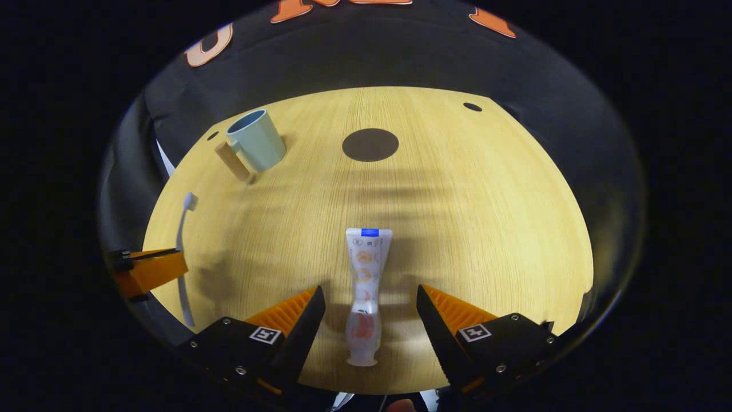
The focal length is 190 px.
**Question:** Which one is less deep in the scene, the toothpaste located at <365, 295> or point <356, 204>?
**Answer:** toothpaste located at <365, 295>

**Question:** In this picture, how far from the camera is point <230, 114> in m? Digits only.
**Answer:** 0.418

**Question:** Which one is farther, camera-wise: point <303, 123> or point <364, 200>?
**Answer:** point <303, 123>

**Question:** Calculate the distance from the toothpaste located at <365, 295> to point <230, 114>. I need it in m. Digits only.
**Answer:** 0.721

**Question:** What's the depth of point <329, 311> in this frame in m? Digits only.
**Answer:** 0.147

